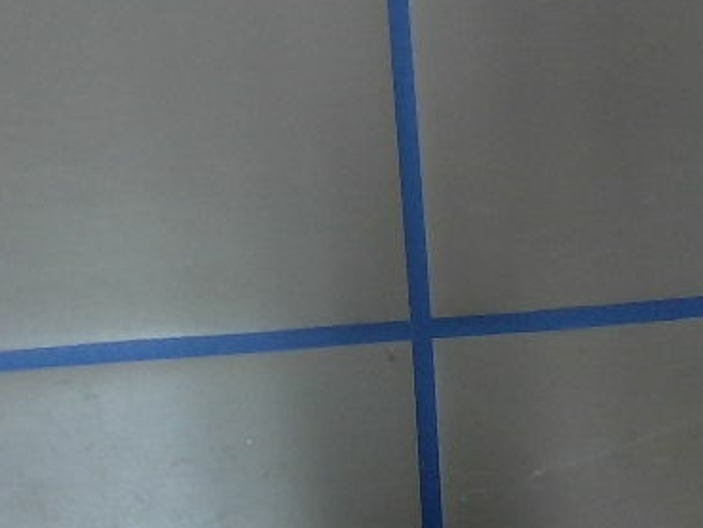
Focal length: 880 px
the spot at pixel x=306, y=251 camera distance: 0.418 m
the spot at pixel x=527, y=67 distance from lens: 0.417 m
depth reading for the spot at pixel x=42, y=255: 0.414 m
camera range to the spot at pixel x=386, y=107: 0.415 m
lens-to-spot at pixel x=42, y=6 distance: 0.408 m
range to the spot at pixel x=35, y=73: 0.409 m
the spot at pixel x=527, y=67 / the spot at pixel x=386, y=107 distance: 0.068 m
